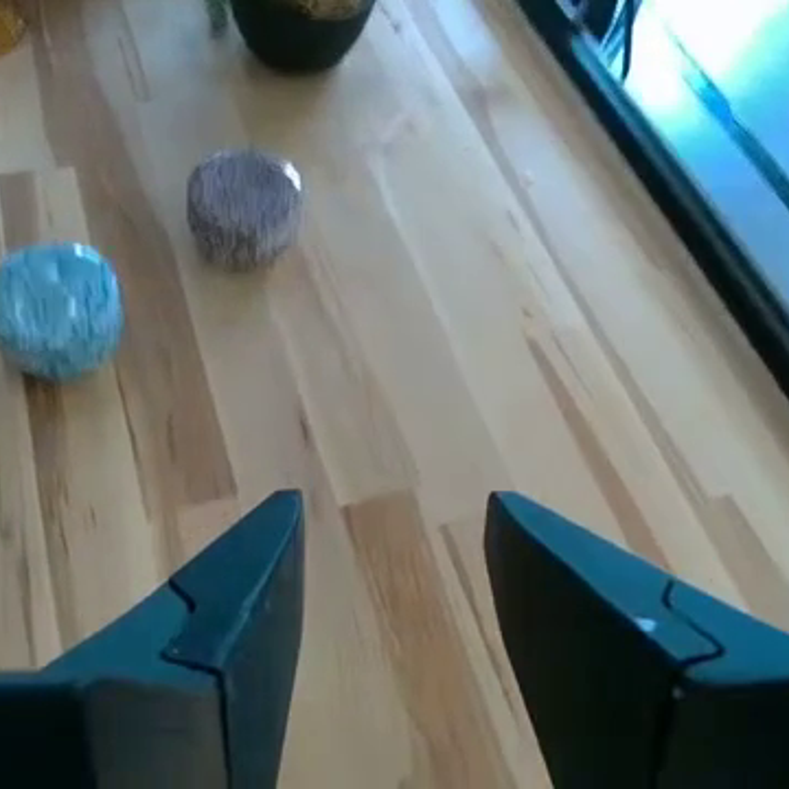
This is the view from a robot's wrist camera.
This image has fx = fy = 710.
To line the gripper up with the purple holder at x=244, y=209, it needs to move 6.2 cm to the left.
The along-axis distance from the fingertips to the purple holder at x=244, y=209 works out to 29.1 cm.
